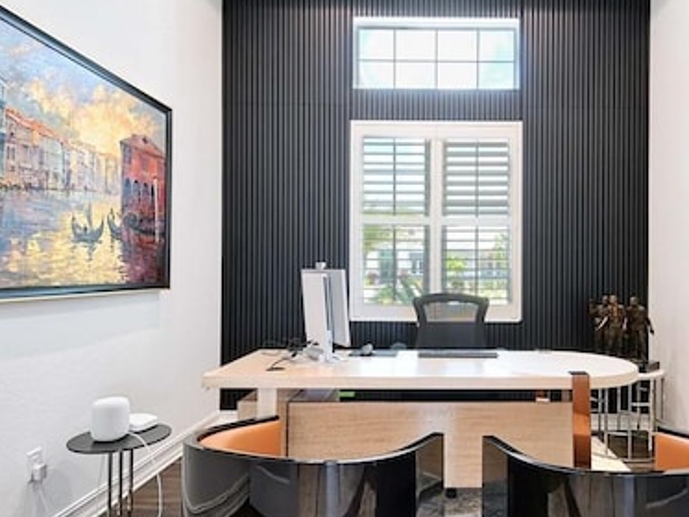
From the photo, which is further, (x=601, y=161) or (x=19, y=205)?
(x=601, y=161)

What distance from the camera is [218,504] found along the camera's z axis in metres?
1.79

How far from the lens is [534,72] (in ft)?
15.5

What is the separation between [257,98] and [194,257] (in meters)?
1.39

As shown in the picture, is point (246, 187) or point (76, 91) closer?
point (76, 91)

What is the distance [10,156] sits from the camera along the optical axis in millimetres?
2622

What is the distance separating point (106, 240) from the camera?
130 inches

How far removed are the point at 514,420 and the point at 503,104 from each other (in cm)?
274

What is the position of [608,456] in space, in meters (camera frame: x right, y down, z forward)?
(1.62, 1.22, 3.72)

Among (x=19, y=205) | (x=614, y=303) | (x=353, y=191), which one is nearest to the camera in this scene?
(x=19, y=205)

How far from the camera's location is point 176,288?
4229mm

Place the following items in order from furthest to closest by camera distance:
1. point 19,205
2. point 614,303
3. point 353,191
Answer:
point 353,191 → point 614,303 → point 19,205

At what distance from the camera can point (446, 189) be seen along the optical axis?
16.0ft

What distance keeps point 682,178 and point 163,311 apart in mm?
3425

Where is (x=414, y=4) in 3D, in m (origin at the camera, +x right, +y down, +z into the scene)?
(0.55, -1.98, 4.87)

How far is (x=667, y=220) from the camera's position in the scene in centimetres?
422

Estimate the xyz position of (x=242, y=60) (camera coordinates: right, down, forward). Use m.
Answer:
(-0.76, -1.54, 5.07)

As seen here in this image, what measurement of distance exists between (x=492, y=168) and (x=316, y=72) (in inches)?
61.1

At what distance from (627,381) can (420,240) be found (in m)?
2.51

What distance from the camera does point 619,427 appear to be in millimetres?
4487

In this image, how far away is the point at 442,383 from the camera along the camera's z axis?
8.52ft

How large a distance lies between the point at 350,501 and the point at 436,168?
138 inches

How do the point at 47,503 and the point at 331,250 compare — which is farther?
the point at 331,250
